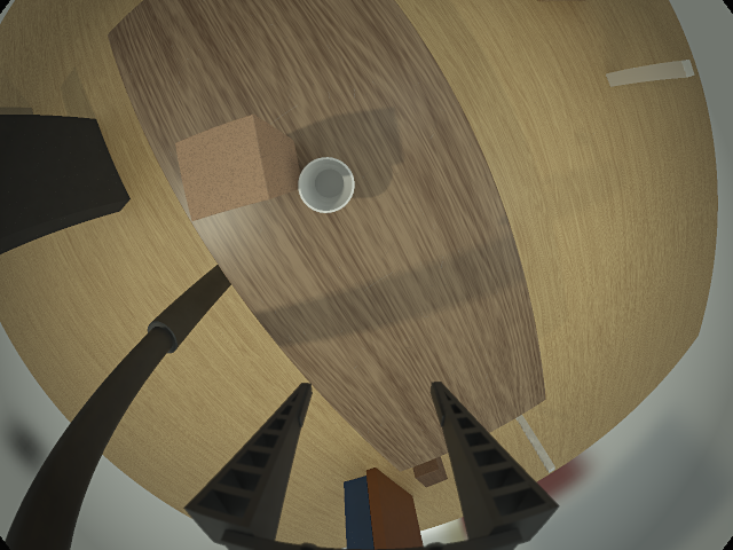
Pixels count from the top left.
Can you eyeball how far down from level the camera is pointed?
69 degrees.
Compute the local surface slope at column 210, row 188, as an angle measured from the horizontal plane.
0 degrees.
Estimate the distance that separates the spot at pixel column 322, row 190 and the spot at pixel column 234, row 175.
9.3 inches.
